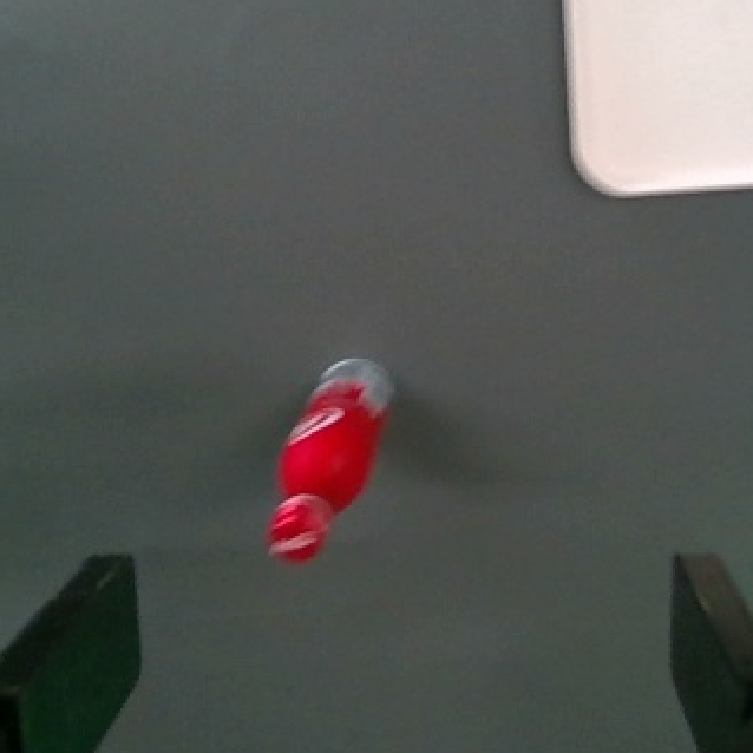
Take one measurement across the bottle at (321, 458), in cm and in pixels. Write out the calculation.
Physical span ≈ 5.2 cm
Endpoints: (283, 446), (369, 474)
Span in pixels = √((369 - 283)² + (474 - 446)²) = 90 px
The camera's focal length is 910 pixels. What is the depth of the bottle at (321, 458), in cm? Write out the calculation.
Depth = focal length × physical span / span in pixels = 910 × 5.2 / 90 = 52.6 cm
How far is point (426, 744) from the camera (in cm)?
71.1
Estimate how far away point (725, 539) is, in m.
0.656
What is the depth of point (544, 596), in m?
0.673
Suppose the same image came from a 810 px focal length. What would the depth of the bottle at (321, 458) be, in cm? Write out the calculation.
Depth = focal length × physical span / span in pixels = 810 × 5.2 / 90 = 46.8 cm
